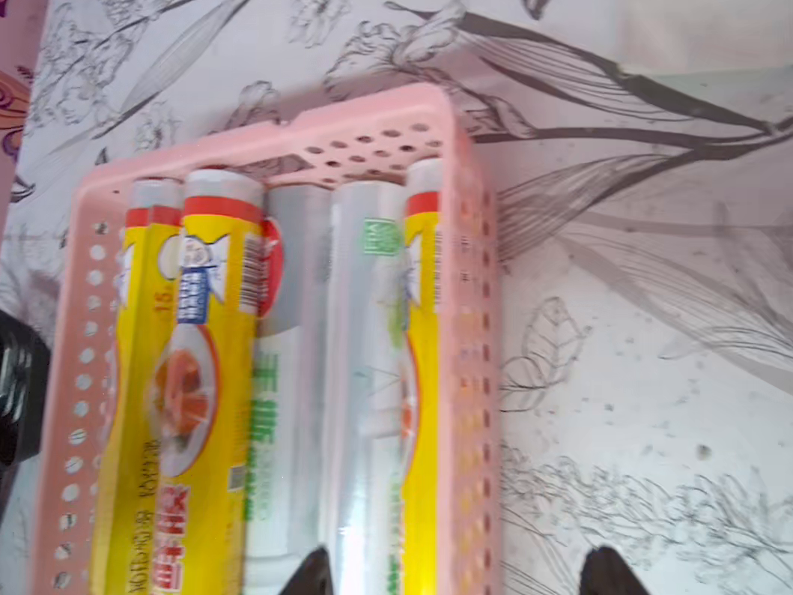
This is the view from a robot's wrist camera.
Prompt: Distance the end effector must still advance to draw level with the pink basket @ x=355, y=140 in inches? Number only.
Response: 7.1

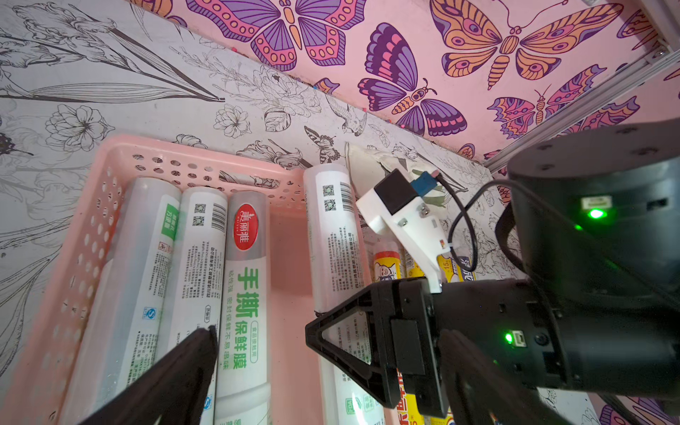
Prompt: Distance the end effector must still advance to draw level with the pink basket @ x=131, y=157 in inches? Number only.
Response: 5.9

